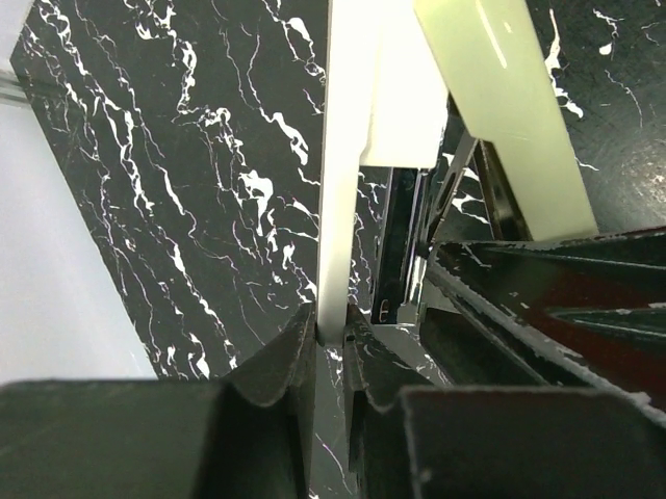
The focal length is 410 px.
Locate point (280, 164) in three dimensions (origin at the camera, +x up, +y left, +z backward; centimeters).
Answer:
(7.3, 4.5, -33.5)

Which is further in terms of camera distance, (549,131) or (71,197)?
(71,197)

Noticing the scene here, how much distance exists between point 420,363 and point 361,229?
0.723 ft

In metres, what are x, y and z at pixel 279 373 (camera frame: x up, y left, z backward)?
(-0.024, 0.011, -0.080)

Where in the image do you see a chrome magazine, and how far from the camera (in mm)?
[401,260], 115 mm

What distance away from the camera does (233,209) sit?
365 millimetres

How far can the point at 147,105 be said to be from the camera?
1.354 feet

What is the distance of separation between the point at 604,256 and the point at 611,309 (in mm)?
17

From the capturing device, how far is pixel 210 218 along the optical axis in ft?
1.246

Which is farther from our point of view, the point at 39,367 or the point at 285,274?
the point at 39,367

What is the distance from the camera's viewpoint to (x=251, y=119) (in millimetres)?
347

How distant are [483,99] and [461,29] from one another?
0.015 meters

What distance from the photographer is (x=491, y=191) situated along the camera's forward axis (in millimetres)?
104

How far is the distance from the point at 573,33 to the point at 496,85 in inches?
7.67

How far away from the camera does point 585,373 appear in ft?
0.235

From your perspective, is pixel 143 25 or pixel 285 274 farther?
pixel 143 25

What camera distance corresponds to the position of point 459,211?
266 millimetres

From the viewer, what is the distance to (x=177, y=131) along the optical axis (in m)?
0.393
